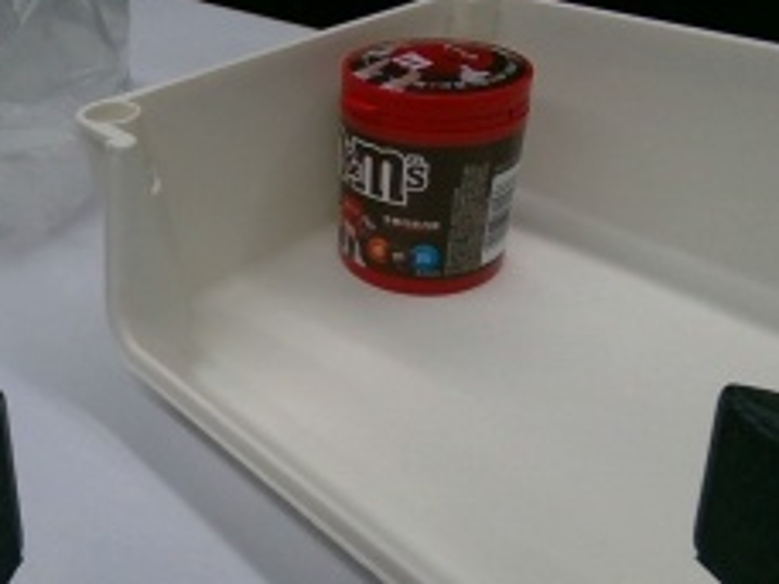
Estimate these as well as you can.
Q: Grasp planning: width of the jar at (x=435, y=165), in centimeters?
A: 5.9 centimeters
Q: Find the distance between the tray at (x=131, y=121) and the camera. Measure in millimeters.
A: 219 millimeters
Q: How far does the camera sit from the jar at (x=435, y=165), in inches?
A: 9.8 inches
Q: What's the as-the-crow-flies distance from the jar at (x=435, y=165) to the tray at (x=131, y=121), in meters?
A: 0.100 meters
